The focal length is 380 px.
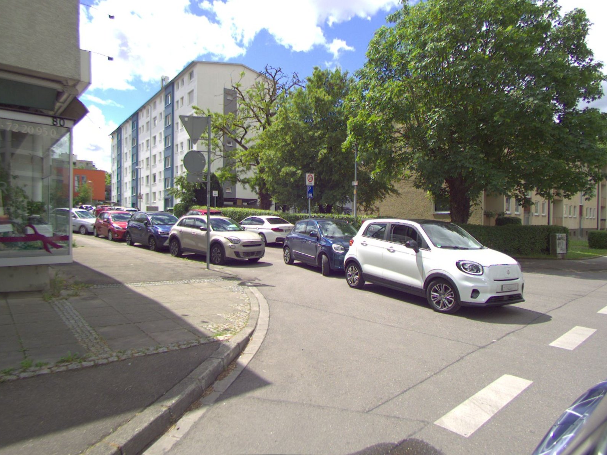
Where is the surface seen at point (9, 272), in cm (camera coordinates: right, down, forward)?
(-489, 73, 594)

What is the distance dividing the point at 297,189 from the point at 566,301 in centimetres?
1701

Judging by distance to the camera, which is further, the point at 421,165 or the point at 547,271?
the point at 421,165

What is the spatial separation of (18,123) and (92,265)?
15.0 feet

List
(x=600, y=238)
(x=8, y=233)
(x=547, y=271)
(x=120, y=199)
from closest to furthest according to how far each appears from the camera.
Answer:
(x=8, y=233), (x=547, y=271), (x=600, y=238), (x=120, y=199)

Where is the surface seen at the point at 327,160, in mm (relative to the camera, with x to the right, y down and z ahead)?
(1382, -3863, 22522)

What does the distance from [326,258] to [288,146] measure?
14492 millimetres

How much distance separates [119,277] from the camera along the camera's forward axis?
7790 millimetres

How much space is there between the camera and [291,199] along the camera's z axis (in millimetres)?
24118

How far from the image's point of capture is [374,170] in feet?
69.9

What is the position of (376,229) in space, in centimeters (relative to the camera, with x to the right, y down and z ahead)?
(166, 5, 874)

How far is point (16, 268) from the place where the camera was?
600 centimetres

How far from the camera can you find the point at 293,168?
22.9 meters

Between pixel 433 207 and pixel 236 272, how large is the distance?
20976mm

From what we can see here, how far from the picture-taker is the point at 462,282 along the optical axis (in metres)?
6.33

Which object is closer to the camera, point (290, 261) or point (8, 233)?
point (8, 233)

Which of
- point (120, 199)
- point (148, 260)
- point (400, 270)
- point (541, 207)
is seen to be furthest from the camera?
point (120, 199)

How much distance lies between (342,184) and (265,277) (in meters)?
14.9

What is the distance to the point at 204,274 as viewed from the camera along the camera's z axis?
29.4ft

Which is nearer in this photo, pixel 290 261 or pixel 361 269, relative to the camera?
pixel 361 269

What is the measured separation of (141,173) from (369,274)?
57.1 metres

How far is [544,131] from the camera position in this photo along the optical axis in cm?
1417

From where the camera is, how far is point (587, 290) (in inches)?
363
